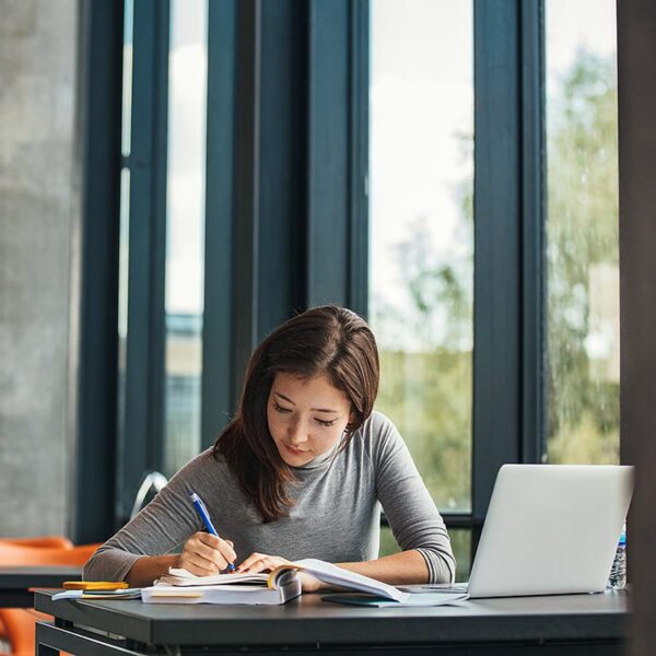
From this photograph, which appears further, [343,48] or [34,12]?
[34,12]

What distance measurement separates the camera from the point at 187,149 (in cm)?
507

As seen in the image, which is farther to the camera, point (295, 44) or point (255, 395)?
point (295, 44)

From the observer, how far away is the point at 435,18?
3.80 metres

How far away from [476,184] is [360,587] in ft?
6.77

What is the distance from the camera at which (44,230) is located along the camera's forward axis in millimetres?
5016

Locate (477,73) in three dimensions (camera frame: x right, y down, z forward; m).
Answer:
(0.45, -0.76, 3.58)

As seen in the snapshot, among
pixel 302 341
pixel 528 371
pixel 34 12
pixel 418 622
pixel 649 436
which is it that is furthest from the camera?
pixel 34 12

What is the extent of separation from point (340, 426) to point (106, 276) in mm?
2989

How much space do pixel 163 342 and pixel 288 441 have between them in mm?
2864

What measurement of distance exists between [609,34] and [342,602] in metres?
2.14

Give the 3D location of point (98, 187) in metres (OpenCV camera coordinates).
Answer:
(-0.99, -0.61, 5.15)

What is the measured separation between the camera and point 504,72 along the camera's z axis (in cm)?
355

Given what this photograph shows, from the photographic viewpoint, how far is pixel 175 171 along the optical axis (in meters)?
5.10

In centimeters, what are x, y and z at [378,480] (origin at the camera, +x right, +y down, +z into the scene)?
(11, 32, 249)

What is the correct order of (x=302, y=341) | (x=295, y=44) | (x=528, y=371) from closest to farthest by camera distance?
1. (x=302, y=341)
2. (x=528, y=371)
3. (x=295, y=44)

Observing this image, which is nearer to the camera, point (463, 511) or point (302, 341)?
point (302, 341)

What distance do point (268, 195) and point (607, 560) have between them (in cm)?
246

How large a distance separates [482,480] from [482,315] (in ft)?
1.60

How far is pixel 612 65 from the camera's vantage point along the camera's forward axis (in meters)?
3.23

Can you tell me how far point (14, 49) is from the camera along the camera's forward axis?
16.6ft

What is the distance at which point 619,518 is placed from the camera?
74.2 inches

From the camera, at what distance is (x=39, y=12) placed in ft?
16.8
